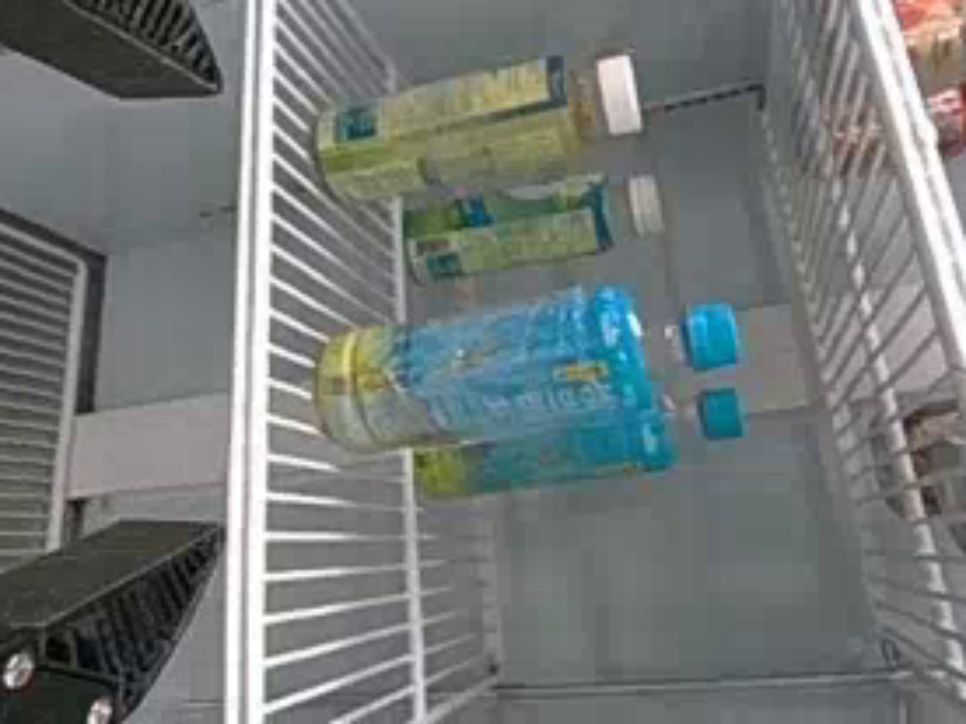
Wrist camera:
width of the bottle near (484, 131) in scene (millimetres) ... 61
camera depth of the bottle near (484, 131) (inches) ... 15.8
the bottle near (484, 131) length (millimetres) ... 177
